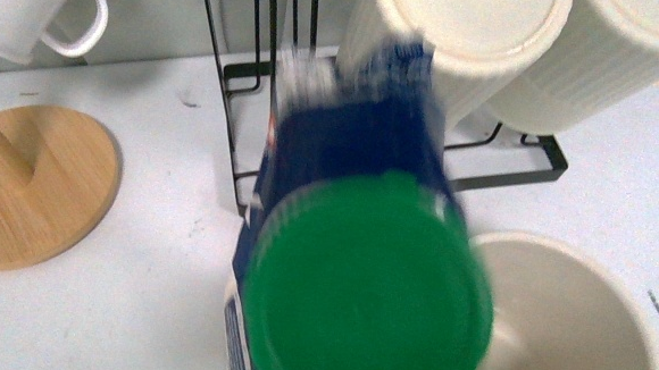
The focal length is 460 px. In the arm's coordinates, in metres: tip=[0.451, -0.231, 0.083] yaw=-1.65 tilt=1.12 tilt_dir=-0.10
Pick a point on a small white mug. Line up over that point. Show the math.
Small white mug: pixel (12, 3)
Where the gripper would land: (335, 333)
Error right in the image: about -0.130 m
Error up in the image: about 0.150 m
Image right, in the arm's axes = (cos(yaw), sin(yaw)) = (cos(-1.65), sin(-1.65)) = (-0.079, -0.997)
Image up, in the arm's axes = (-sin(yaw), cos(yaw)) = (0.997, -0.079)
Move = error right * image right + error up * image up = -0.130 * (-0.079, -0.997) + 0.150 * (0.997, -0.079) = (0.160, 0.118) m
Goal = tip + move = (0.451, -0.231) + (0.160, 0.118) = (0.611, -0.113) m
Length of the move = sqrt(0.160^2 + 0.118^2) = 0.199 m
Lined up before the move (within 0.02 m)? 0.199 >= 0.02, so no
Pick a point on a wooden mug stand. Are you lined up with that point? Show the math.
Wooden mug stand: pixel (12, 191)
Where the gripper would land: (335, 333)
Error right in the image: about -0.181 m
Error up in the image: about 0.142 m
Image right, in the arm's axes = (cos(yaw), sin(yaw)) = (cos(-1.65), sin(-1.65)) = (-0.079, -0.997)
Image up, in the arm's axes = (-sin(yaw), cos(yaw)) = (0.997, -0.079)
Move = error right * image right + error up * image up = -0.181 * (-0.079, -0.997) + 0.142 * (0.997, -0.079) = (0.156, 0.169) m
Goal = tip + move = (0.451, -0.231) + (0.156, 0.169) = (0.607, -0.062) m
Length of the move = sqrt(0.156^2 + 0.169^2) = 0.230 m
Lined up (within 0.02 m)? 0.230 >= 0.02, so no
